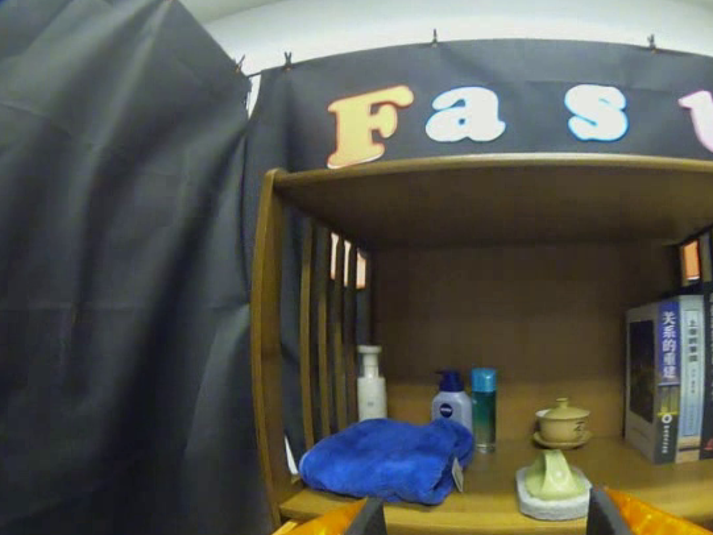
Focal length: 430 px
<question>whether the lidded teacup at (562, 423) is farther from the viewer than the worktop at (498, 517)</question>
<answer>Yes.</answer>
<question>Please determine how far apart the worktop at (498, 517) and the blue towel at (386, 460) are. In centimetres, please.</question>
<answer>13.6</answer>
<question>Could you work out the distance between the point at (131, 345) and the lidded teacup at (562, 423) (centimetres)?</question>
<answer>90.1</answer>
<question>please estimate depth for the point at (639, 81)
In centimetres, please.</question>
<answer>114.8</answer>
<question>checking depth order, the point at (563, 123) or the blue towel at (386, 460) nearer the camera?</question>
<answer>blue towel at (386, 460)</answer>
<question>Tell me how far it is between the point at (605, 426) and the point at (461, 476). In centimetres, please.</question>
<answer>32.2</answer>
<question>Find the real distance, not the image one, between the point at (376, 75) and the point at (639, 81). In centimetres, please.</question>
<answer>92.8</answer>
